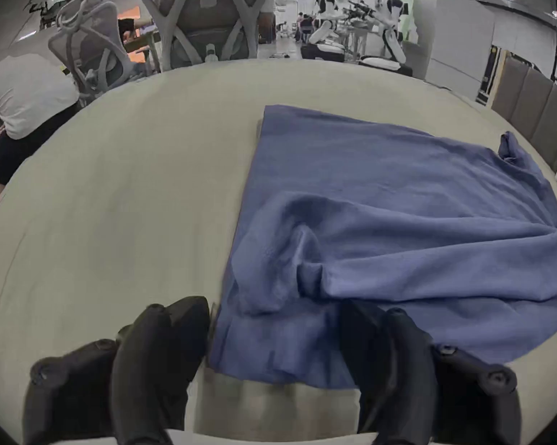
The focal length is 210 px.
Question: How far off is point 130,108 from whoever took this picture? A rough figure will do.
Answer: Around 35 cm

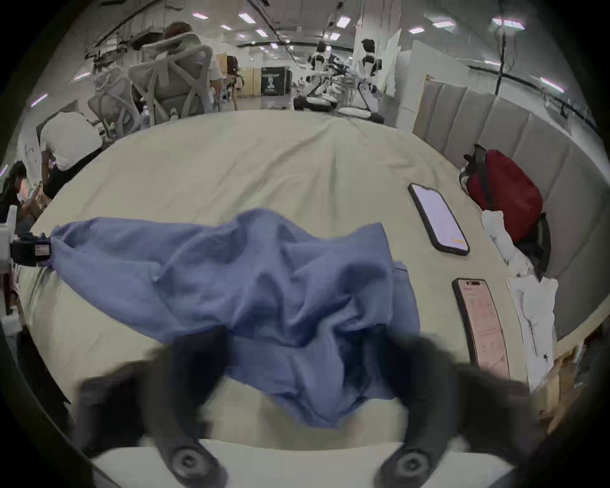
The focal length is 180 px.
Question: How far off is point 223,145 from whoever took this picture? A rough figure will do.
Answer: Around 37 cm

